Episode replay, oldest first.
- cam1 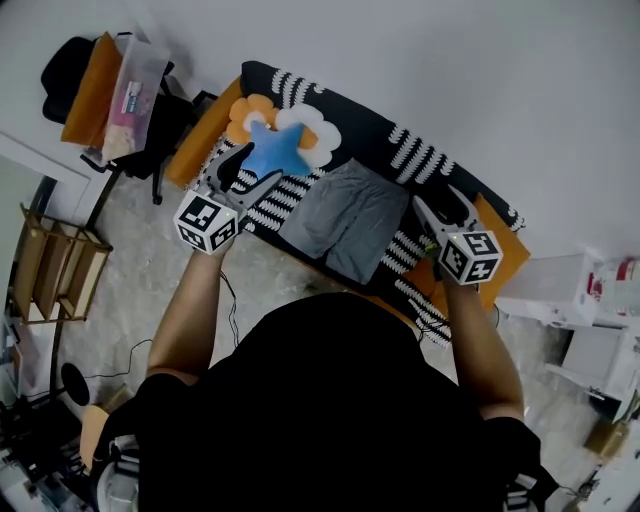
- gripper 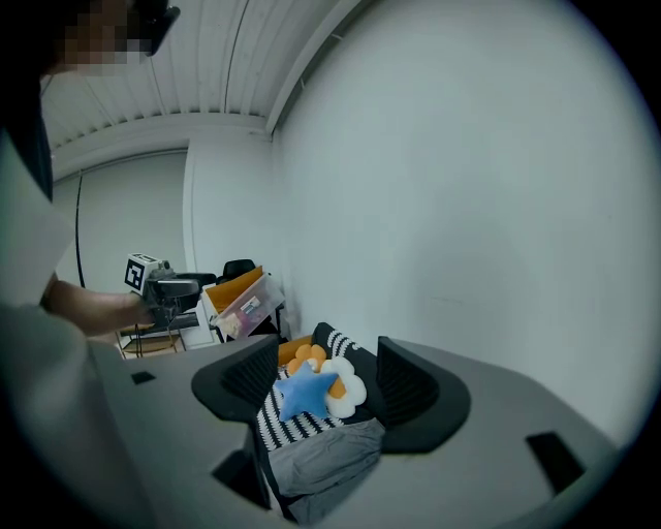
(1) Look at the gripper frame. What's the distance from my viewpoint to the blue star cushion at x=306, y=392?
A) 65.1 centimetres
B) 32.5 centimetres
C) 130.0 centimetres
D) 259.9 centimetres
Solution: A
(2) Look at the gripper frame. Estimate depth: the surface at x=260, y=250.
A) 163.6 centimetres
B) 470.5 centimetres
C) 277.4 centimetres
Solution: A
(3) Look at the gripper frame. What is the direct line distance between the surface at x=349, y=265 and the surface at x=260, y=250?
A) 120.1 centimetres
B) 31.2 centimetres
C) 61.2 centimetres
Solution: A
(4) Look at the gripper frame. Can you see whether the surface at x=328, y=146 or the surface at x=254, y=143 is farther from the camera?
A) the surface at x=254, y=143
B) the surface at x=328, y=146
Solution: A
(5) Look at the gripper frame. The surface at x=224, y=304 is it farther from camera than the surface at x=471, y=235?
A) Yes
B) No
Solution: A
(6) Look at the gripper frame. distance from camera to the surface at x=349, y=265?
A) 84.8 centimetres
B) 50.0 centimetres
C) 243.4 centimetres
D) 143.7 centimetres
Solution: A
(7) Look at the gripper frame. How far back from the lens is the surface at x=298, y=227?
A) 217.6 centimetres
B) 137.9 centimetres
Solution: B
